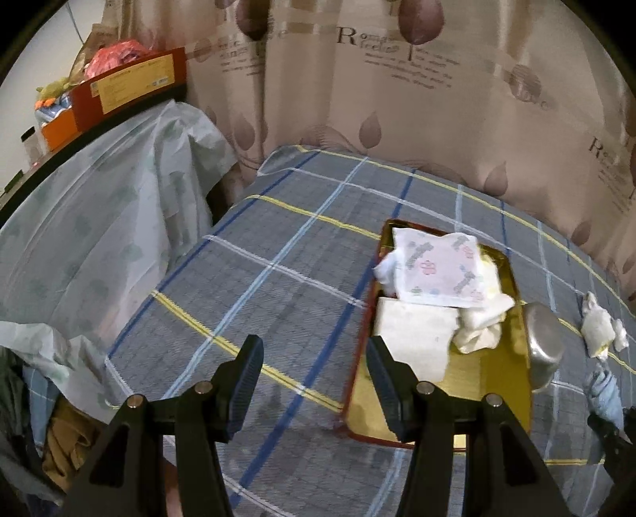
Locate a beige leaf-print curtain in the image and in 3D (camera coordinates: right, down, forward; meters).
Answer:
[398, 103], at (0.164, -0.331, 0.370)

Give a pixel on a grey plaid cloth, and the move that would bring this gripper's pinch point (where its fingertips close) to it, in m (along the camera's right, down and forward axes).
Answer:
[302, 286], offset (-0.012, -0.020, 0.139)

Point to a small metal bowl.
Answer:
(543, 346)

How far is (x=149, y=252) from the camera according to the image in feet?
1.844

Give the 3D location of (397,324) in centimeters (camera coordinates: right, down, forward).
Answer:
(6.7, 4.1, 18.4)

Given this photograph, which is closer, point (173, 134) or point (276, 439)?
point (276, 439)

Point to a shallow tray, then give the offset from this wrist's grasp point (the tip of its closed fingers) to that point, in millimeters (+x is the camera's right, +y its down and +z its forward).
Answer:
[508,368], offset (210, 67, 54)

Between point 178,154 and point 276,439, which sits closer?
point 276,439

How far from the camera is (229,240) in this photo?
12.39 inches

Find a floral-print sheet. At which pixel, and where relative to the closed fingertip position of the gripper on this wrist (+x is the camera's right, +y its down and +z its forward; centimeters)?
(437, 271), offset (11.2, -3.7, 7.0)

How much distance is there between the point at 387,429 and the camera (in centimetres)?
17.2

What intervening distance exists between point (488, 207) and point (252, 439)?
52.7 cm

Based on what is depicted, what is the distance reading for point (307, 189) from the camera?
39.6cm

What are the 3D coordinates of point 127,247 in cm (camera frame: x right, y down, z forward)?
(-51.3, -7.1, 52.4)

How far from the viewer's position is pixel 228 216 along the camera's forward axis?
0.347m

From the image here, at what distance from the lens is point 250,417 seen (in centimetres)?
17.7

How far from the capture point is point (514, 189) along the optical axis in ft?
1.170

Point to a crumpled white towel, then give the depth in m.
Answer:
[483, 326], 0.197 m

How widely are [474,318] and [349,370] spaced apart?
129 mm

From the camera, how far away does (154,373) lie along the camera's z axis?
0.194 m

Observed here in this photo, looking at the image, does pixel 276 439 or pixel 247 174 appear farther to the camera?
pixel 247 174

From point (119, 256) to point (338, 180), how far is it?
0.598m

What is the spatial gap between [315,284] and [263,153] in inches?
14.77
